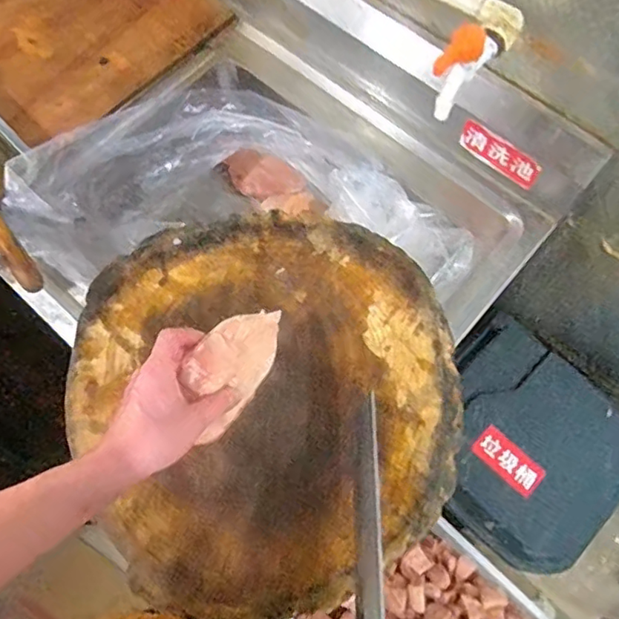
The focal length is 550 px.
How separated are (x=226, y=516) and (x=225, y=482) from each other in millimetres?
32

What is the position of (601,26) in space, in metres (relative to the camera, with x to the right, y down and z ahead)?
(0.287, -0.278, 0.538)

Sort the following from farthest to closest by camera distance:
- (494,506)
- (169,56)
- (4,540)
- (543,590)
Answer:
(543,590) > (494,506) > (169,56) > (4,540)

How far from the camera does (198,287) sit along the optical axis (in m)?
0.634

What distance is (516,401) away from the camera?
1.004 meters

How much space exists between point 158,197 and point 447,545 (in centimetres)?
99.4

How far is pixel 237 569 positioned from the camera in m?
0.529

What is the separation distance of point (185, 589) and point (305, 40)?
0.795 metres

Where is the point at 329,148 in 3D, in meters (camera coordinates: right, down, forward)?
(0.030, -0.235, 0.798)

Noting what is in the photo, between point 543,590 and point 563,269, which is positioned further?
point 543,590

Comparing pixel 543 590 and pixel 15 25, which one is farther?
pixel 543 590

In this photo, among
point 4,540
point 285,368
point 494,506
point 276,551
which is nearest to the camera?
point 4,540

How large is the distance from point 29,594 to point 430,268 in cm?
101.0

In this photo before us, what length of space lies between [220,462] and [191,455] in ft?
0.101

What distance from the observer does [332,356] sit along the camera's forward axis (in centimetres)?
60.8

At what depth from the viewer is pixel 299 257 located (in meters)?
0.641

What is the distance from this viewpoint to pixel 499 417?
3.313 ft

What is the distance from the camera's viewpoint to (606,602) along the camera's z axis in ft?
4.021

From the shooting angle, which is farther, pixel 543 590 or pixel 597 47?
pixel 543 590

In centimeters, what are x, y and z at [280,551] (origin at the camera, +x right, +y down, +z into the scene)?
(-2.9, 23.7, 53.7)

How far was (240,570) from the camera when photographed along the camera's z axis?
0.529 m

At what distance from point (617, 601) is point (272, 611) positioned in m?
1.068

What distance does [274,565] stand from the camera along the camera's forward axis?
53.0 cm
